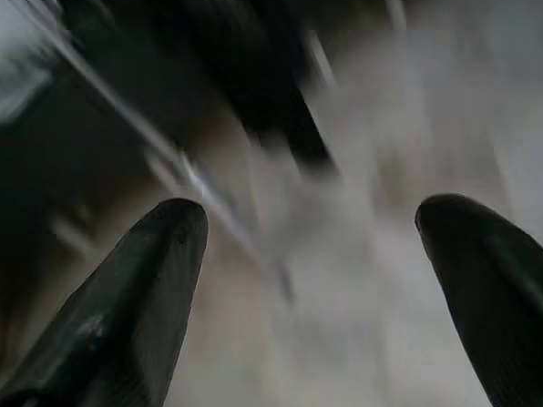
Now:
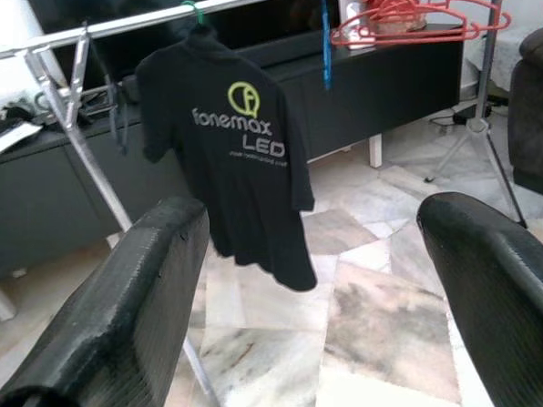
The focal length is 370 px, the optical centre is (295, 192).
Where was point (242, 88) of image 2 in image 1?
out of view
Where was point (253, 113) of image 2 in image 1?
out of view
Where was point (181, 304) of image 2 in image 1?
on the gripper
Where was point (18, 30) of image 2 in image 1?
out of view
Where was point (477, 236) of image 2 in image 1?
on the gripper
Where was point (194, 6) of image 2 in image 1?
out of view
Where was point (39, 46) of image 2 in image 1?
out of view
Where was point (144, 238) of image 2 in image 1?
on the gripper
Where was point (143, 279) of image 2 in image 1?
on the gripper
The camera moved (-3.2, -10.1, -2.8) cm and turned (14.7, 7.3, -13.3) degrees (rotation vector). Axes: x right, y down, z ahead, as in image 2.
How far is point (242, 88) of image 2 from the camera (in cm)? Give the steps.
Match in image 1: out of view, so can't triangulate
Depth ≈ 66.1 cm
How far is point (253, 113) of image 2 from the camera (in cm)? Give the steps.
Match in image 1: out of view, so can't triangulate
Depth ≈ 67.8 cm
